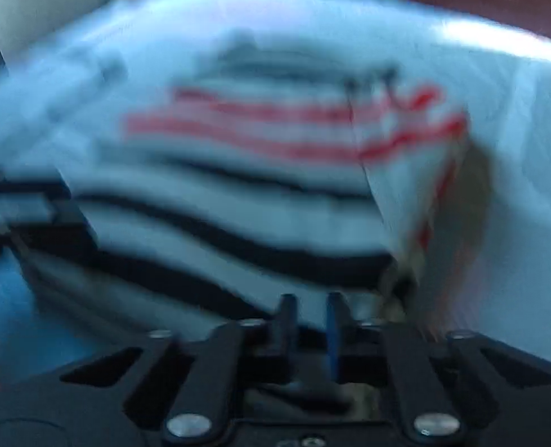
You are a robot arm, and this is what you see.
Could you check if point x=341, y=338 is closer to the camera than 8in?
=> Yes.
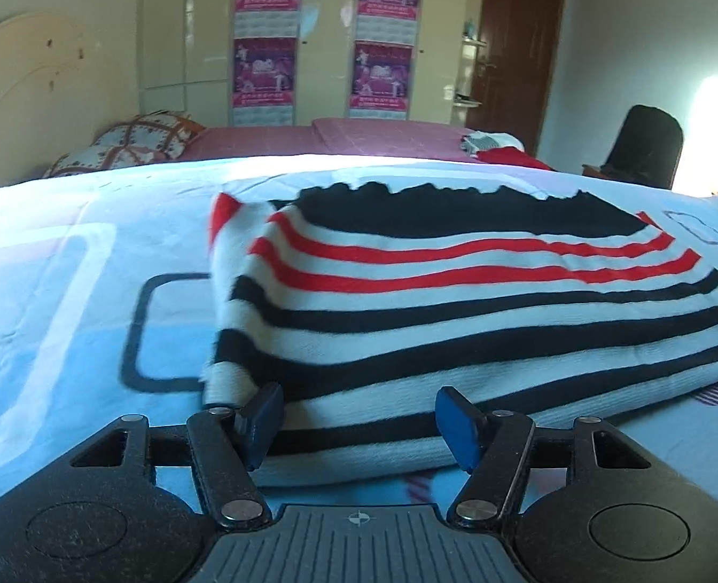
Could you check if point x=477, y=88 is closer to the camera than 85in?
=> No.
